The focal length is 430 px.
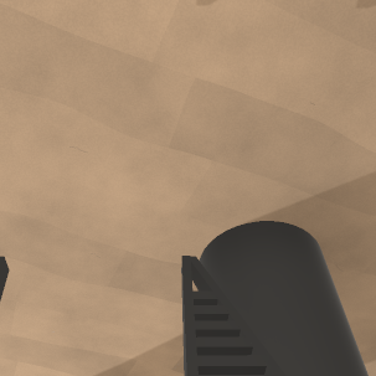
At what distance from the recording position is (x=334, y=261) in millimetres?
265

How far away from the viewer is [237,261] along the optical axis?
0.226 metres

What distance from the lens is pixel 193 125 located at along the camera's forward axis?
0.204m

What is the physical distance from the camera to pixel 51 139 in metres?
0.206

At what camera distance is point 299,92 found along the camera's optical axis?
0.195m

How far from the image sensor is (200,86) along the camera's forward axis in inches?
7.54

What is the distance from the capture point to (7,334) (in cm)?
30.6

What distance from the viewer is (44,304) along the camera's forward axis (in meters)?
0.286

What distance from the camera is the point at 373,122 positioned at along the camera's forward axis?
20.6 centimetres

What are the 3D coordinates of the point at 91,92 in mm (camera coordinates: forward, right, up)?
(192, -44, 44)
